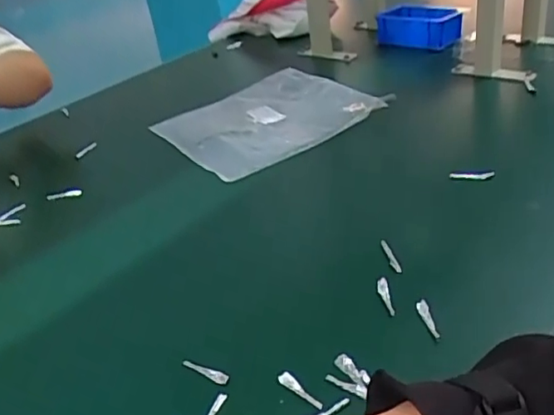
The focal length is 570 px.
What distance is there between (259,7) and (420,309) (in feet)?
3.130

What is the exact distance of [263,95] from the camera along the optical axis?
3.073 ft

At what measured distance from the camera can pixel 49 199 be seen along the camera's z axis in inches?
30.29

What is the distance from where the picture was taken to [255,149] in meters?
0.781

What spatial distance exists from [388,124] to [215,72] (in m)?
0.562

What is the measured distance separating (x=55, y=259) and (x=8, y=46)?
1.423 feet

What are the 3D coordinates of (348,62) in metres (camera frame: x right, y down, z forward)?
(0.134, -0.272, 1.065)

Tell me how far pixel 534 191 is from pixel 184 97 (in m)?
0.834

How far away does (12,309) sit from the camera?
581 millimetres

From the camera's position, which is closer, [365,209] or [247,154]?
[247,154]

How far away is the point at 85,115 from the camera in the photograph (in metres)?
1.023

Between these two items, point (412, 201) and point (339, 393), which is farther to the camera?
point (412, 201)

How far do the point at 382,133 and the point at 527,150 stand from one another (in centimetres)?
46.5

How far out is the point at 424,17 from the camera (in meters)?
0.981

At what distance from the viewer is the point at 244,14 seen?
1317 mm

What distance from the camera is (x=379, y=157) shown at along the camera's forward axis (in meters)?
0.797

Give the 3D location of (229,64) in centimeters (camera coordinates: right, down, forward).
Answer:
(-10.5, -31.7, 125.5)

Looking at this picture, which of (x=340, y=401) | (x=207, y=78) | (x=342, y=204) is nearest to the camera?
(x=340, y=401)

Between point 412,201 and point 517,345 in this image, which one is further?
point 412,201

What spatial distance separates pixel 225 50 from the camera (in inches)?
49.38

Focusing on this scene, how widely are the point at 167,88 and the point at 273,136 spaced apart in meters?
0.608

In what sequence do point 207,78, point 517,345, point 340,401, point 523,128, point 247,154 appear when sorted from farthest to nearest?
point 207,78
point 523,128
point 247,154
point 340,401
point 517,345

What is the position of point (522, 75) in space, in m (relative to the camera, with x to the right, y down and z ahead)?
(0.367, -0.198, 0.846)
